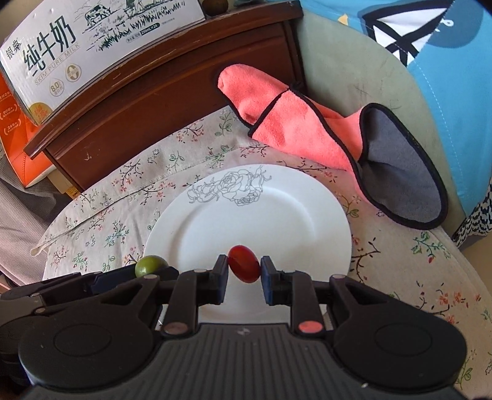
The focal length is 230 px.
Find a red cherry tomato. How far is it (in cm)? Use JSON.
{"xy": [243, 263], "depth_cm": 13.5}
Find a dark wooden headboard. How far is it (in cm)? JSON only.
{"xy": [163, 89], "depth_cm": 28.6}
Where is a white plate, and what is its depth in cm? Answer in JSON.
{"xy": [275, 210], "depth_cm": 23.2}
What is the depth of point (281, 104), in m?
0.28
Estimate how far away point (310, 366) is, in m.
0.04
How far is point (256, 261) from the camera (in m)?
0.14
